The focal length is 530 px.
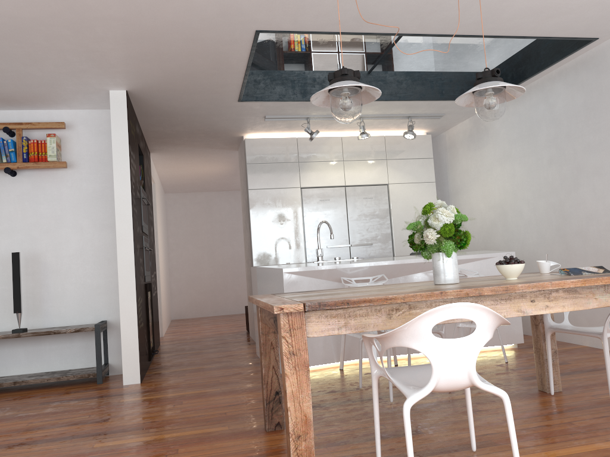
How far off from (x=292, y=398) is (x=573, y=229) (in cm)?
363

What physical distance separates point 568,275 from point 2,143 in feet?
15.1

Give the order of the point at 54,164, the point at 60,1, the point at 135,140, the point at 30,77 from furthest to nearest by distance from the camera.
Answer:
the point at 135,140 → the point at 54,164 → the point at 30,77 → the point at 60,1

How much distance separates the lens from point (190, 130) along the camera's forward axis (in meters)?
6.00

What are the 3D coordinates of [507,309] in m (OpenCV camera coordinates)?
(0.91, 0.36, 2.37)

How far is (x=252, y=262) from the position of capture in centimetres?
620

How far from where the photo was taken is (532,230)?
5.29 meters

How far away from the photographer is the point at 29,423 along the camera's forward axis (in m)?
3.39

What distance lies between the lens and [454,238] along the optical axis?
8.98 feet

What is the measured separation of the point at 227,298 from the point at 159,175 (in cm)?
317

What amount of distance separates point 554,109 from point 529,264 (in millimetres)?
1545

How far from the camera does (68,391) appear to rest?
168 inches

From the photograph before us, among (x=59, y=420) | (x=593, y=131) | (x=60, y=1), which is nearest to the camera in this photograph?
(x=60, y=1)

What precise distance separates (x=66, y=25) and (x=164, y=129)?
2.56 meters

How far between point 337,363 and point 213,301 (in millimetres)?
6400

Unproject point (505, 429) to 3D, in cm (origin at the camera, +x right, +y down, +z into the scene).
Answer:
(100, 100, 263)

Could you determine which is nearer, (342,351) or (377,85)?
(342,351)

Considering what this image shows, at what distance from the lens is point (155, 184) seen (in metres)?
7.88

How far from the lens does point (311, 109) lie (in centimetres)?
555

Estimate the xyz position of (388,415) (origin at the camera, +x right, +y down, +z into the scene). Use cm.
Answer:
(48, 106, 300)

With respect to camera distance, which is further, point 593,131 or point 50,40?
point 593,131

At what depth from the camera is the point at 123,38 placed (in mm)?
3585

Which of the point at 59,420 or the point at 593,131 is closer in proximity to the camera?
the point at 59,420
